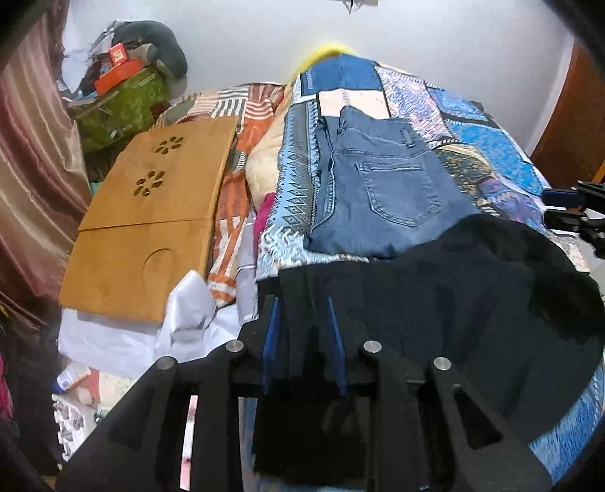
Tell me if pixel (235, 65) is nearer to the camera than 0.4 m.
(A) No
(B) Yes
A
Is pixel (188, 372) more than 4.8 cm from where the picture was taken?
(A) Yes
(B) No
A
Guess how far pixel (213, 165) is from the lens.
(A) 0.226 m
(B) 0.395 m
B
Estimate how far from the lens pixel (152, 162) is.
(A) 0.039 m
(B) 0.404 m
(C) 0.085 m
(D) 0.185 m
B
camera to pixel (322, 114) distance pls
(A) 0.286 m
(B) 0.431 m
B
